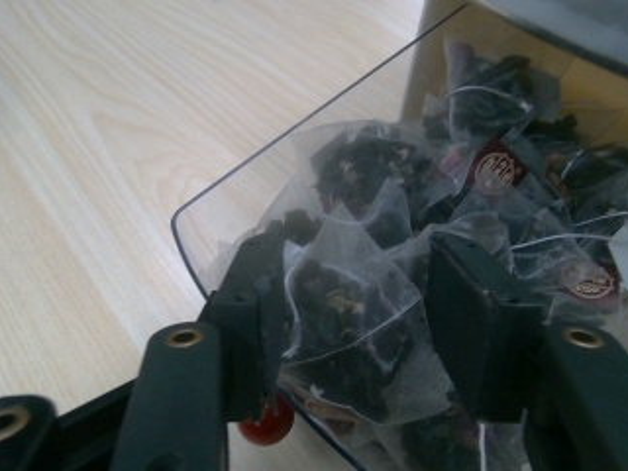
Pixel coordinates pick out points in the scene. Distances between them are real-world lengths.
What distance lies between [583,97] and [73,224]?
229 millimetres

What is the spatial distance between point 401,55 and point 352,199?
6.2 cm

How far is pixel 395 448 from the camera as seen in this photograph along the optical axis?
111 millimetres

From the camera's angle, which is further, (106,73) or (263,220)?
(106,73)

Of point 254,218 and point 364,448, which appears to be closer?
point 364,448

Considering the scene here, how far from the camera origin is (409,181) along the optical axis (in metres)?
0.156

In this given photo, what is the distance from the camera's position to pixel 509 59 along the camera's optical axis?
15.9 cm

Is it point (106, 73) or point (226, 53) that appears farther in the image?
point (226, 53)

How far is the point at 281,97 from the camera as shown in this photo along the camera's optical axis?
0.284 meters

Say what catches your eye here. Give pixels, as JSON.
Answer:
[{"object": "clear plastic bin", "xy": [195, 244]}]

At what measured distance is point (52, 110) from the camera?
26.4 cm

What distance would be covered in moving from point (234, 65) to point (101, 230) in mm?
161

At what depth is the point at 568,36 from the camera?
0.121 m

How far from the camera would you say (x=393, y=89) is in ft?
0.566

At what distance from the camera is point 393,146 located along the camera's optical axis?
0.159 metres

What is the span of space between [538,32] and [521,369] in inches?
4.19

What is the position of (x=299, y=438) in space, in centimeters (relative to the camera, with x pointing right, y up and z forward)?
(-0.5, -7.3, 15.3)

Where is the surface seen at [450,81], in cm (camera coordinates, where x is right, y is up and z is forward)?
(5.4, 6.1, 16.8)
